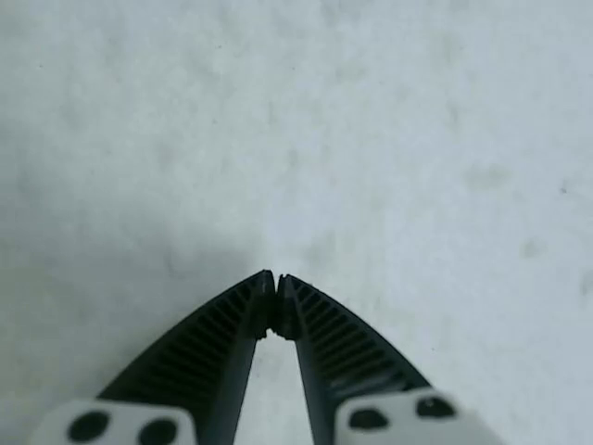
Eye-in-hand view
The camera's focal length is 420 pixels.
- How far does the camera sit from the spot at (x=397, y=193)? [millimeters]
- ~183 millimeters
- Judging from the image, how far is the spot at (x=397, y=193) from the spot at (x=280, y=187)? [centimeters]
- ~5.3 centimeters
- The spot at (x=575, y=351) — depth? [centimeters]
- ~21.4 centimeters
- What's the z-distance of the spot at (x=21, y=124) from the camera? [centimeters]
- ~14.4 centimeters
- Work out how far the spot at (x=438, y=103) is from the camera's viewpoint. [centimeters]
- ~18.9 centimeters
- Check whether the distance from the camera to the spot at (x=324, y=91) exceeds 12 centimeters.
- yes
